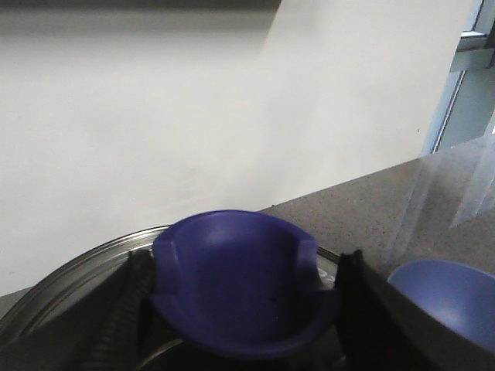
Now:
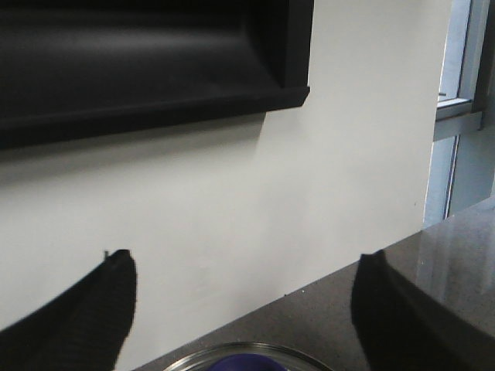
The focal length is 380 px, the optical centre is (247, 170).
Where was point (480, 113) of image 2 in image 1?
[492, 50]
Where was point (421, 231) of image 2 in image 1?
[418, 159]
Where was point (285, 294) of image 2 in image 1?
[273, 205]
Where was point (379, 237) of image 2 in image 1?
[375, 160]
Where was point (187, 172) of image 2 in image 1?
[185, 58]
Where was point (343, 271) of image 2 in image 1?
[334, 189]
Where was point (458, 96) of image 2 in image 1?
[473, 29]
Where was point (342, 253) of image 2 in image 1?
[336, 172]
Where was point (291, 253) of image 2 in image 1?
[286, 165]
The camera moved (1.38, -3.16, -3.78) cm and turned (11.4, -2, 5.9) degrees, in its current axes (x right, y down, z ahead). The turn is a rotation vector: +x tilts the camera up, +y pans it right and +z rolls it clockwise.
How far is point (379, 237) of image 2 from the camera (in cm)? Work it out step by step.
Same point in image 1: (375, 160)
Lens distortion: small
Corrected for the turn = (375, 160) rotated by (-11.4, 2, -5.9) degrees = (394, 222)
Parallax in x = 394 − 379 = 15 px
Pixels from centre = 394 − 247 = 147 px
Depth = (focal length × move right − pixels from centre × move ahead) ÷ parallax = (380 × 1.38 − 147 × (-3.78)) ÷ 15 = (524.4 − (-555.66)) ÷ 15 = 1080.06 ÷ 15 = 72.0 cm
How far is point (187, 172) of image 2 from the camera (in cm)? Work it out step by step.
Same point in image 1: (185, 58)
Lens distortion: small
Corrected for the turn = (185, 58) rotated by (-11.4, 2, -5.9) degrees = (194, 143)
Parallax in y = 143 − 172 = -29 px
Pixels from centre = 143 − 170 = -27 px
Depth = (focal length × move down − pixels from centre × move ahead) ÷ parallax = (380 × (-3.16) − (-27) × (-3.78)) ÷ (-29) = (-1200.8 − 102.06) ÷ (-29) = -1302.86 ÷ (-29) = 44.9 cm
